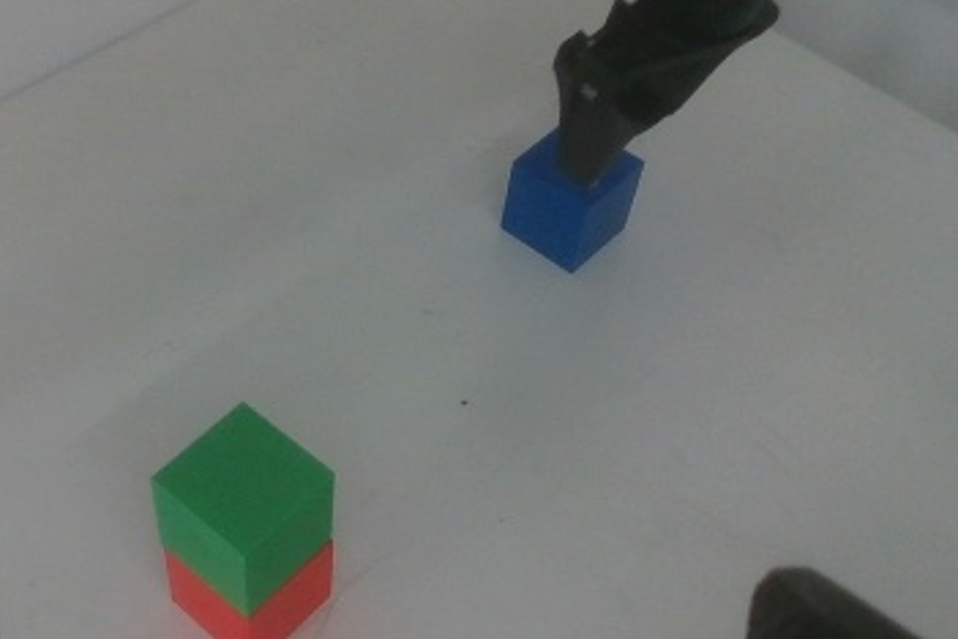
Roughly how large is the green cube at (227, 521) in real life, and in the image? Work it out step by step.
Actual span ≈ 6.6 cm
Edge pixels: (187, 562), (301, 448)
Apparent span = √((301 − 187)² + (562 − 448)²) = 161 px
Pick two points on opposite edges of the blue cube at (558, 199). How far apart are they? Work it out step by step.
Actual span ≈ 6.9 cm
Edge pixels: (509, 185), (627, 220)
Apparent span = √((627 − 509)² + (220 − 185)²) = 123 px
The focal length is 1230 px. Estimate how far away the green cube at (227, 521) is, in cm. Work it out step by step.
Distance from the camera = focal length × actual span ÷ apparent span = 1230 × 6.6 ÷ 161 = 50.4 cm
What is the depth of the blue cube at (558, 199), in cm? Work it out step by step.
Distance from the camera = focal length × actual span ÷ apparent span = 1230 × 6.9 ÷ 123 = 69.0 cm
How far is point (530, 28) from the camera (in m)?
0.812
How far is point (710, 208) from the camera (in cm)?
70.7
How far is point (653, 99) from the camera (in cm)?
54.9
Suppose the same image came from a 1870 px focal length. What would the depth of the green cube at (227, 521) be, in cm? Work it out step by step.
Distance from the camera = focal length × actual span ÷ apparent span = 1870 × 6.6 ÷ 161 = 76.7 cm
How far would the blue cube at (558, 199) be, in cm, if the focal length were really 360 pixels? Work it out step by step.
Distance from the camera = focal length × actual span ÷ apparent span = 360 × 6.9 ÷ 123 = 20.2 cm
